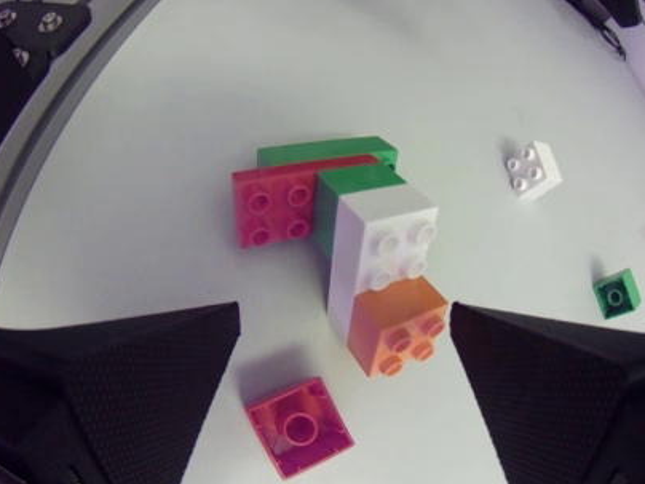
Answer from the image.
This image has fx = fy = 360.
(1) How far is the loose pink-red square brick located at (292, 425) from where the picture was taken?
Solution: 0.125 m
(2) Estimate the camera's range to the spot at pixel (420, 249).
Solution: 0.133 m
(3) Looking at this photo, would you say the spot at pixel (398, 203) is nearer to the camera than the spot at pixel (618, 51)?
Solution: yes
